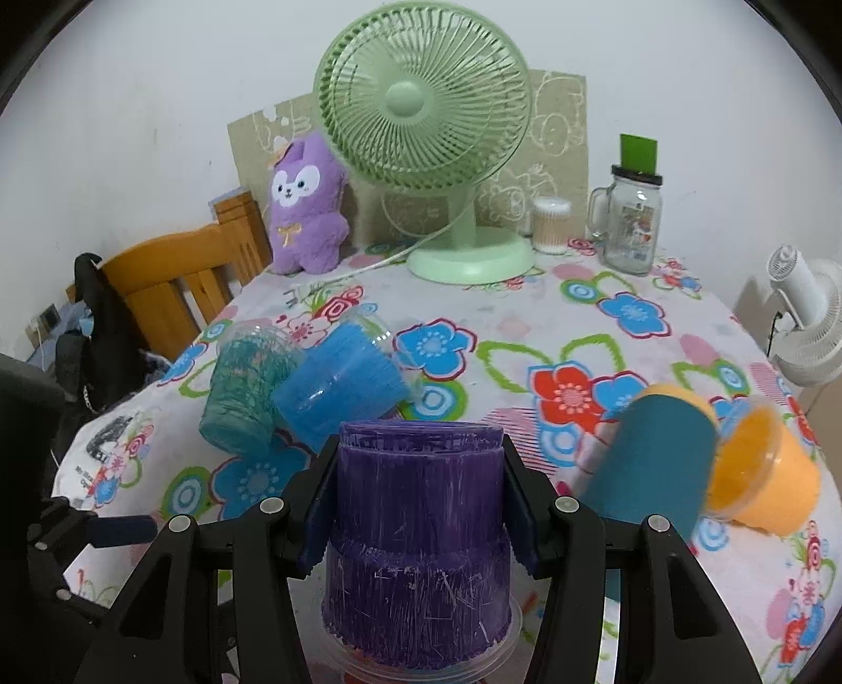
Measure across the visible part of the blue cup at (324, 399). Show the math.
Real size ≈ 7.2 cm
Edge pixels: (288, 428), (384, 353)
Size in the image = √((384 − 288)² + (428 − 353)²) = 122 px
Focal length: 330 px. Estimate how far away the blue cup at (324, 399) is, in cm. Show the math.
Distance = focal length × real size ÷ size in the image = 330 × 7.2 ÷ 122 = 19.5 cm
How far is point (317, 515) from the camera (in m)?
0.077
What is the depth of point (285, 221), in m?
0.414
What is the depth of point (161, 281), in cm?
57.1
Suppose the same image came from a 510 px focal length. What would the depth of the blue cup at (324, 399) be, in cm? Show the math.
Distance = focal length × real size ÷ size in the image = 510 × 7.2 ÷ 122 = 30.1 cm
